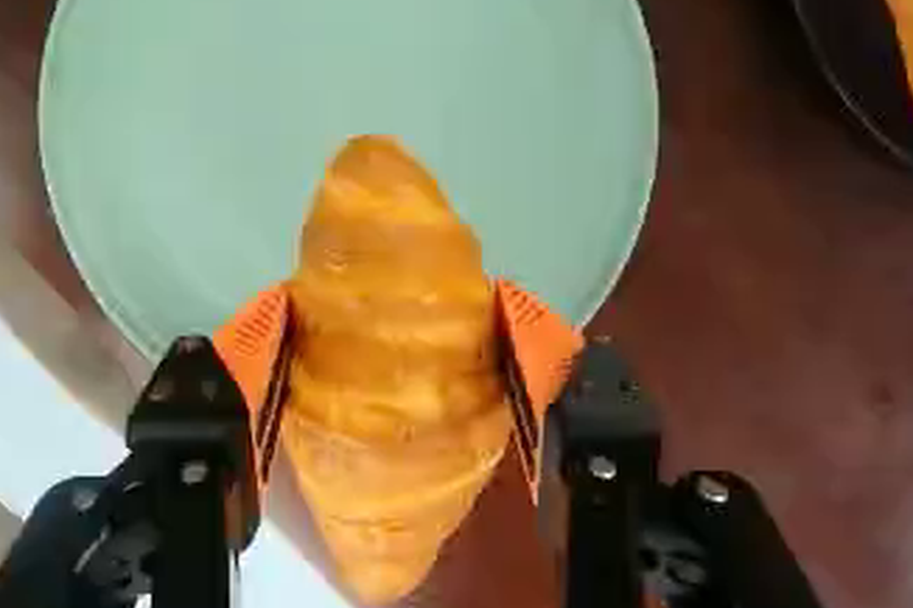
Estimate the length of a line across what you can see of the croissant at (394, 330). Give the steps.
Physical size ≈ 13.2 cm
Edges: (394, 141), (394, 598)
Size in the image = 598 − 141 = 457 px
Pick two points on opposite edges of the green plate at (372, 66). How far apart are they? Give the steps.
Physical size ≈ 25.3 cm
Edges: (43, 92), (648, 45)
Size in the image = √((648 − 43)² + (92 − 45)²) = 607 px
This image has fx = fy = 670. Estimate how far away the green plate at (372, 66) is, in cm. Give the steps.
Depth = focal length × physical size / size in the image = 670 × 25.3 / 607 = 27.9 cm
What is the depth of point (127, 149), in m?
0.29
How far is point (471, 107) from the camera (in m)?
0.28
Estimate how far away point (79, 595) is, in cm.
11.2
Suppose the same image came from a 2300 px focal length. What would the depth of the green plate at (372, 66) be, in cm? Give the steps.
Depth = focal length × physical size / size in the image = 2300 × 25.3 / 607 = 95.9 cm
